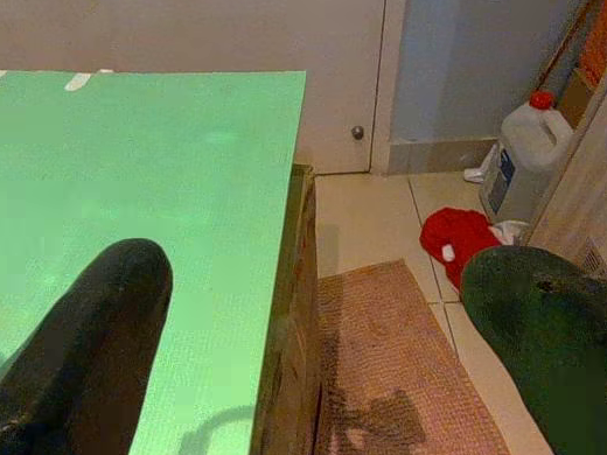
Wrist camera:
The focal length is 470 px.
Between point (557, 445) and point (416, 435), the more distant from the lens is point (416, 435).
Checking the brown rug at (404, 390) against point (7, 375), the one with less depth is point (7, 375).
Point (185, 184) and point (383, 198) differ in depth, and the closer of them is point (185, 184).
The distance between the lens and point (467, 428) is 0.75 metres.
